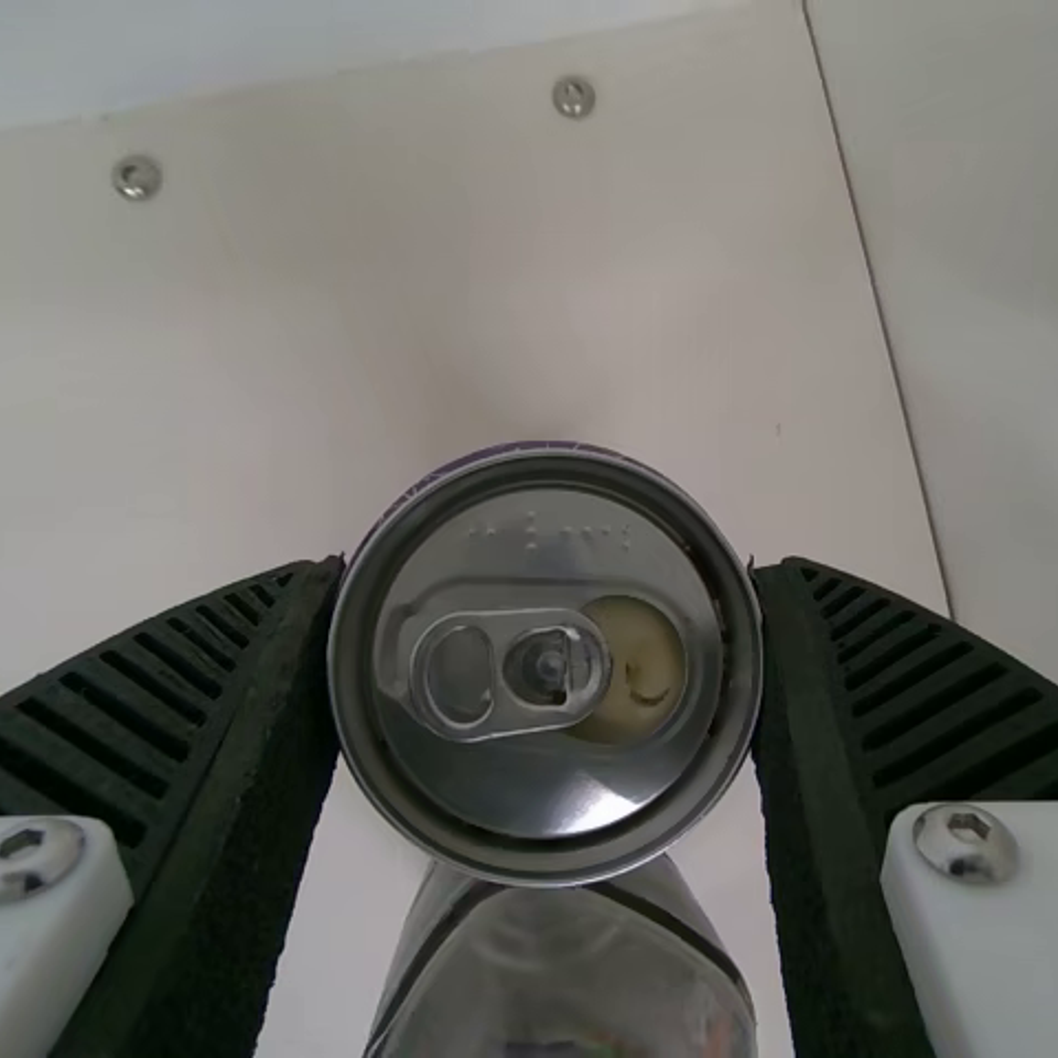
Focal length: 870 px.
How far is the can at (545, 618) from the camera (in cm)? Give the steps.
Actual size ≈ 5.4 cm
Opposite edges: (545, 444), (545, 884)
Size in pixels = 884 - 444 = 440 px
Depth = focal length · actual size / size in pixels = 870 · 5.4 / 440 = 10.7 cm
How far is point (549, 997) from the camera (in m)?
0.140
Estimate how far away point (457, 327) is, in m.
0.274
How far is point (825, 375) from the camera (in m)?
0.287
